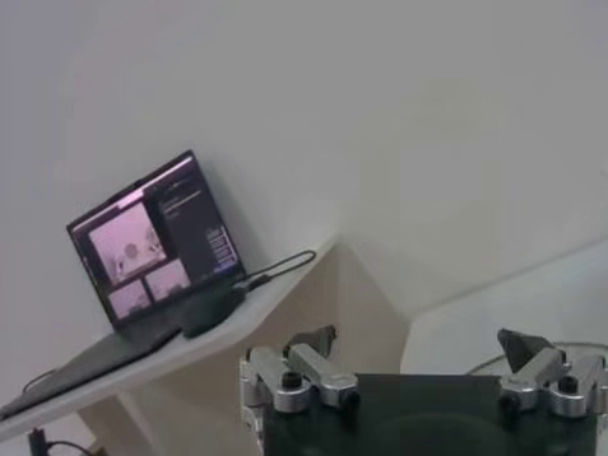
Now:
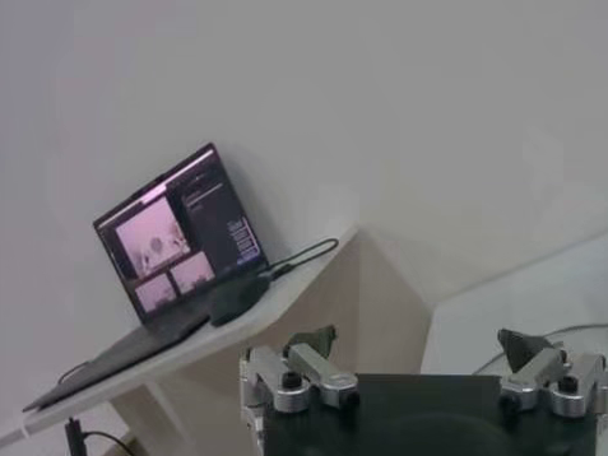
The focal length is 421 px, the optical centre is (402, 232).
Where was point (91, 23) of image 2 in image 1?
[69, 24]
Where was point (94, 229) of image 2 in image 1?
[68, 233]
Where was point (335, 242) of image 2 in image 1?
[313, 254]
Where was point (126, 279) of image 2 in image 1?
[99, 285]
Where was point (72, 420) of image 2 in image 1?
[36, 431]
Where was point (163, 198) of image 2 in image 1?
[140, 203]
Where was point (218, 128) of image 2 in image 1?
[198, 135]
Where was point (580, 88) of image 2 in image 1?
[558, 109]
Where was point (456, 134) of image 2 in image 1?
[437, 149]
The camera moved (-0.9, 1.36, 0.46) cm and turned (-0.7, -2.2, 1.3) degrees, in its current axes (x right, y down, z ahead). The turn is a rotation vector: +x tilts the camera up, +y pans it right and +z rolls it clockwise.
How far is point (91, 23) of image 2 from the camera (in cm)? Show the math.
Match in image 1: (69, 24)
Lens distortion: small
Without the rotation = (69, 24) rotated by (0.7, 2.2, -1.3) degrees = (88, 31)
Shift in y = 31 - 23 = 8 px, too small to triangulate
Depth by eye ~ 77.0 cm
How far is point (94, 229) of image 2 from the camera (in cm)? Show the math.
Match in image 1: (68, 233)
Lens distortion: small
Without the rotation = (68, 233) rotated by (0.7, 2.2, -1.3) degrees = (94, 235)
Shift in y = 235 - 229 = 6 px, too small to triangulate
Depth by eye ~ 90.4 cm
